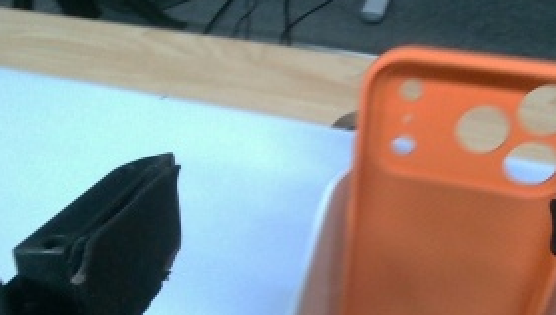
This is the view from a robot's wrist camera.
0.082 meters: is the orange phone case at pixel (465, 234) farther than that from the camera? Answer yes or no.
Yes.

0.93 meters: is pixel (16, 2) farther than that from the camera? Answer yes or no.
Yes.

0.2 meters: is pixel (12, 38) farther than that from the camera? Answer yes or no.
Yes.

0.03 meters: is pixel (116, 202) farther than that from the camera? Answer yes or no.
Yes.

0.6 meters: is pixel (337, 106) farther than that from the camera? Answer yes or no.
No.

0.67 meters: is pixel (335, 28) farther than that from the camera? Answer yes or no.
Yes.

